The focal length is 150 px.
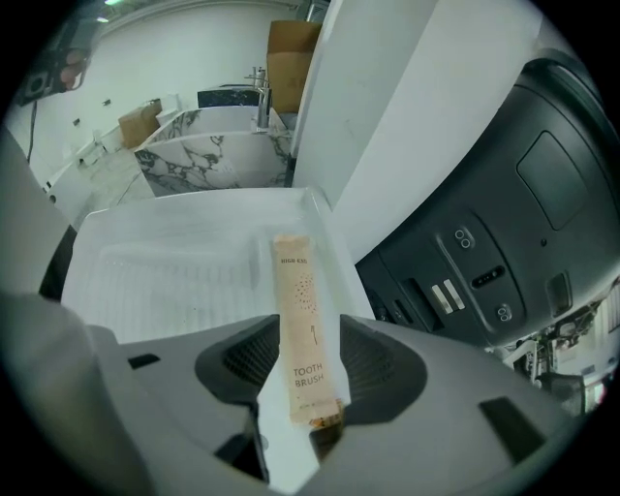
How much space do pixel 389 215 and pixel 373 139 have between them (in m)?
0.205

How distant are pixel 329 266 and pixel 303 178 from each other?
22.6cm

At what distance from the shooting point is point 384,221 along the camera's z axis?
314 mm

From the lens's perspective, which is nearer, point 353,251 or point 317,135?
point 317,135

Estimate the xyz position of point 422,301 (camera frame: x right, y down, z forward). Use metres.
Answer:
(0.354, 0.175, 0.374)

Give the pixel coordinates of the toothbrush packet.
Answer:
(306, 329)

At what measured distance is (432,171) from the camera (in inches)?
7.92

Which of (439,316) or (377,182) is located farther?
(439,316)

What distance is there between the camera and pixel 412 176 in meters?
0.203

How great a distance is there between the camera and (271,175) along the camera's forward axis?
0.455m

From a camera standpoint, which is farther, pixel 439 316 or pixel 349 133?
pixel 439 316

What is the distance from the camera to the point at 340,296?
0.167 meters

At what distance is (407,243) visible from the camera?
0.379 m

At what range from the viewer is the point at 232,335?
2.57 inches

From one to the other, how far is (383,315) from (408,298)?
14.6 cm

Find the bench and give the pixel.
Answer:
(164,281)

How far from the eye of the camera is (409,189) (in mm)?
231

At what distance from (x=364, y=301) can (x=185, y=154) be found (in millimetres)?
530

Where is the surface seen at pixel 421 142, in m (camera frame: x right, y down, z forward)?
(0.152, -0.140, 0.144)
